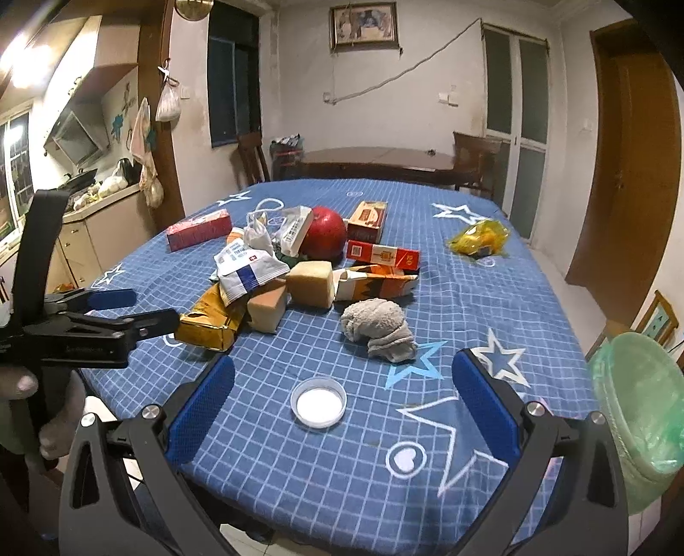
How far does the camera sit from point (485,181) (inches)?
72.5 in

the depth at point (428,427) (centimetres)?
15.9 cm

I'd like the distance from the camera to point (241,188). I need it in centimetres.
190.5 cm

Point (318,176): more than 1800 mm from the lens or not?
No

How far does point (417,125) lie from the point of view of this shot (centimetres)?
184.5 cm

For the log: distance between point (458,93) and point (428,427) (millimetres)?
2344 mm

